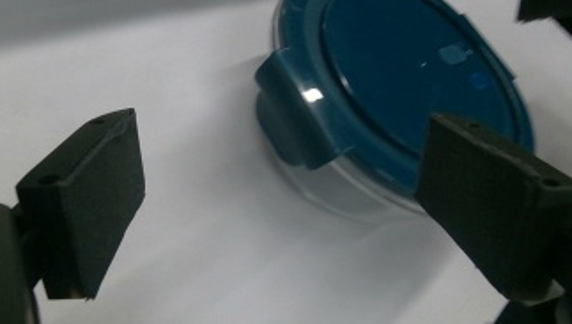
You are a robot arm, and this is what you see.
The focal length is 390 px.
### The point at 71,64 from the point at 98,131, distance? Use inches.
5.0 in

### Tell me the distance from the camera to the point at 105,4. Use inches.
8.3 in

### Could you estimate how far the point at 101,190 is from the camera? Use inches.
3.1 in

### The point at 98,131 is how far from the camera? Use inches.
3.4 in

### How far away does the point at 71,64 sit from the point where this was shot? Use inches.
7.3 in

